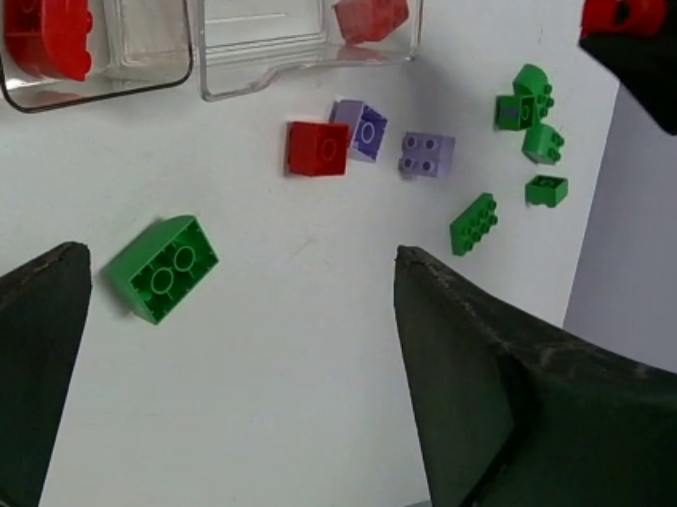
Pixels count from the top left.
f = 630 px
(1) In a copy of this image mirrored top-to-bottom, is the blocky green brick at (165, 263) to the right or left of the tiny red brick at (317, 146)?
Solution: left
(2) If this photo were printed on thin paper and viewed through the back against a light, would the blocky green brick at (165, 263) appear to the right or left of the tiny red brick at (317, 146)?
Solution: right
